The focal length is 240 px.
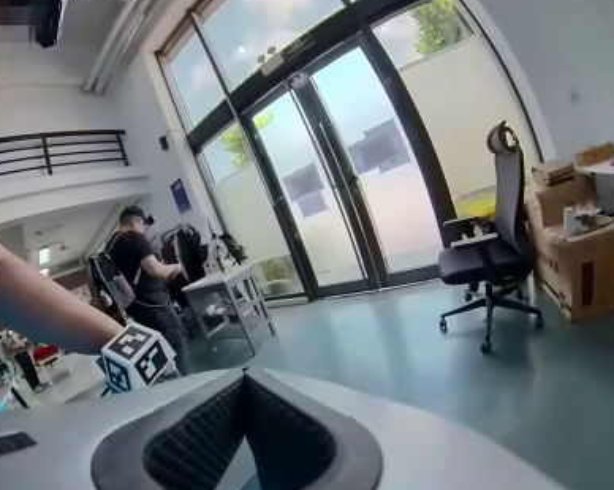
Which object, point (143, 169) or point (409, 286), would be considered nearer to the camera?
point (409, 286)

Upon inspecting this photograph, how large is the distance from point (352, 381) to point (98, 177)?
4.12 metres

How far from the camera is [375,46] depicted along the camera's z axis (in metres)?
2.02

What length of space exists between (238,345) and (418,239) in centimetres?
220.0

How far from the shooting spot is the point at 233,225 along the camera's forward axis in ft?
10.96

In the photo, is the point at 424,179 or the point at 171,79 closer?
the point at 424,179

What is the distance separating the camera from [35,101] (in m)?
2.04

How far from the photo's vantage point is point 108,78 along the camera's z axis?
300.0cm

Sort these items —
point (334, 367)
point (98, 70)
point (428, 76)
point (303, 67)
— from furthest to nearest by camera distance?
point (98, 70) → point (303, 67) → point (428, 76) → point (334, 367)

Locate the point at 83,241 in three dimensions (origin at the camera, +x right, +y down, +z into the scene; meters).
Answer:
(-5.589, -0.149, 4.369)

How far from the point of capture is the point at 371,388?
53.08 inches

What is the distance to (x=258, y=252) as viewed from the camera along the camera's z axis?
3.29 metres

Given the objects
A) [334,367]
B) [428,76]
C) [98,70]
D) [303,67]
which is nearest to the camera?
[334,367]

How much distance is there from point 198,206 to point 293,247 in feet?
4.77

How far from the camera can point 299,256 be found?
2982 millimetres

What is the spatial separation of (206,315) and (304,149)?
7.166 ft

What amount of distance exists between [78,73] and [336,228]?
217.43 inches

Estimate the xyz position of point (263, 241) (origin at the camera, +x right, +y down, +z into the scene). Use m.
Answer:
(-0.580, -0.055, 3.203)

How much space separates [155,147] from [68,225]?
2.67m

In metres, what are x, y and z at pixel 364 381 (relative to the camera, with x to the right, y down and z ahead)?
(0.397, 0.847, 1.423)

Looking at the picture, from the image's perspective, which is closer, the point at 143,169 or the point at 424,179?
the point at 424,179

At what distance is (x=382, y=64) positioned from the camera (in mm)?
2060

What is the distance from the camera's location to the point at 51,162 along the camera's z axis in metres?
2.24
